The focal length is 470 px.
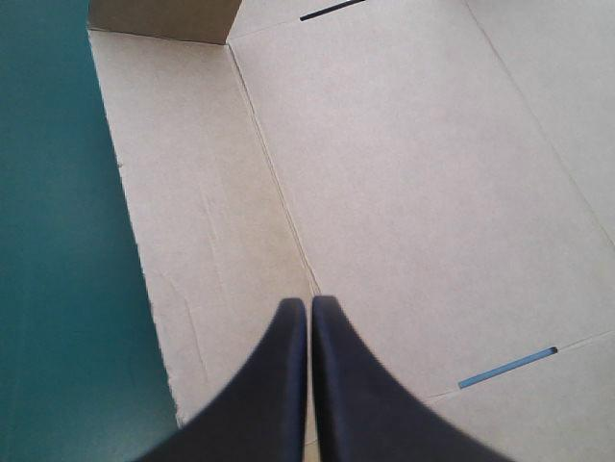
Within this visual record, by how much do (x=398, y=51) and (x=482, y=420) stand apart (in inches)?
9.91

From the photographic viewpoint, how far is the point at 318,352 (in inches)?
3.63

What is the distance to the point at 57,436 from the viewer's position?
273mm

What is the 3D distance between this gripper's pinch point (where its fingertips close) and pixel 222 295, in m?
0.151

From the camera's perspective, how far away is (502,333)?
0.914 feet

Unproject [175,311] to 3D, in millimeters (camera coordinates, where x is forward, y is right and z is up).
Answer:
(245, -66, -54)

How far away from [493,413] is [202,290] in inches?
6.83

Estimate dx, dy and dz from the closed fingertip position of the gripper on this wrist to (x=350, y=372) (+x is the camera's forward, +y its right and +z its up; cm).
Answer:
(-3.8, 0.6, 0.3)

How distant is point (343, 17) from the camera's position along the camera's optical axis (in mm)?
369

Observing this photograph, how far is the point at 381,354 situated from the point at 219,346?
9.5cm

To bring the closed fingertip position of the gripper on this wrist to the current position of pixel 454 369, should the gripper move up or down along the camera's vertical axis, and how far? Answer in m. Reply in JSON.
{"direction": "down", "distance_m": 0.061}

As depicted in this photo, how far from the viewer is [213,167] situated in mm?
305

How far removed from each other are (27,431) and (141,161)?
0.168m

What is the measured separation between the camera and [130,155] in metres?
0.282

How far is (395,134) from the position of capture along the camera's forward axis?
0.330 m

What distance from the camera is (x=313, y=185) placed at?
32.0 centimetres

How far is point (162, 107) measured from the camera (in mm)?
312

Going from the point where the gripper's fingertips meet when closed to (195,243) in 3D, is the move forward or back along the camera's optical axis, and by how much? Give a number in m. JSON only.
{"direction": "forward", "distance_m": 0.152}

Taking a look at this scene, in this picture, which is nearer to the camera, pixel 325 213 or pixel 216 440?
pixel 216 440

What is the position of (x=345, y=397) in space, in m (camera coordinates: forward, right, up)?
(0.074, 0.006, -0.029)

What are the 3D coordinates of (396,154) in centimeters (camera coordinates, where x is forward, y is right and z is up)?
(32.5, 6.3, 3.6)

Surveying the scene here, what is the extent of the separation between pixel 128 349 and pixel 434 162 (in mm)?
228

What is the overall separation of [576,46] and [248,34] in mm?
241

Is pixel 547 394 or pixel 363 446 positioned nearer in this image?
pixel 363 446
